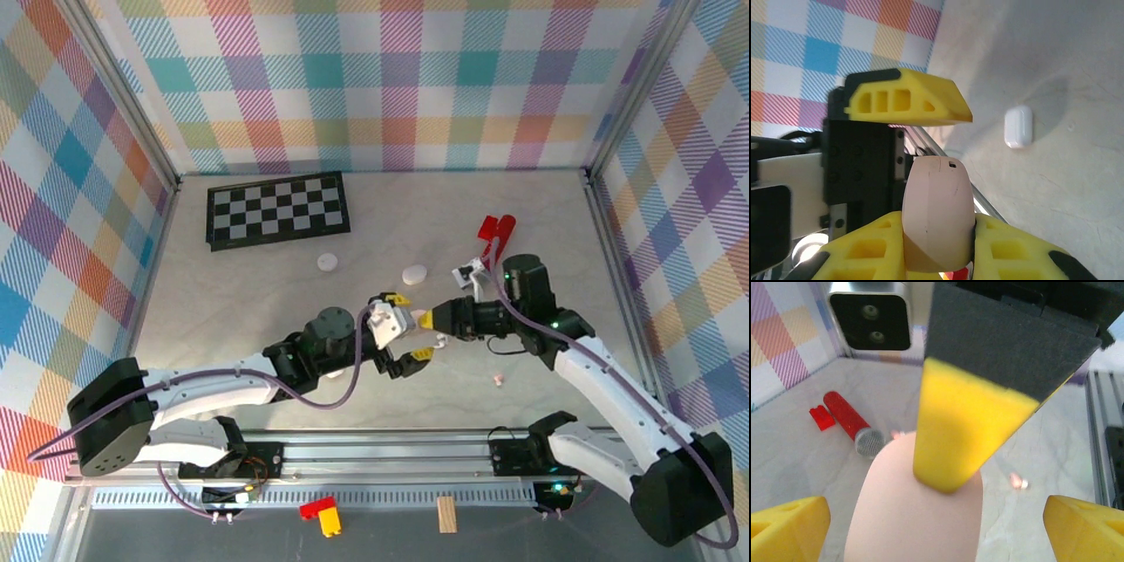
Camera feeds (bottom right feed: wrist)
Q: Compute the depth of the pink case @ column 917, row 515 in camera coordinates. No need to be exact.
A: Around 7 centimeters.
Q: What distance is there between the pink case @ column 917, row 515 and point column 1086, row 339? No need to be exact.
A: Around 7 centimeters.
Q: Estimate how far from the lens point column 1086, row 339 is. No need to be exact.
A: Around 6 centimeters.
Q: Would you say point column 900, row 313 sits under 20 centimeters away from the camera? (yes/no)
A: Yes.
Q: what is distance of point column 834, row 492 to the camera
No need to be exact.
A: Around 35 centimeters.
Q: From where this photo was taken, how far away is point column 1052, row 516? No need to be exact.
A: Around 9 centimeters.
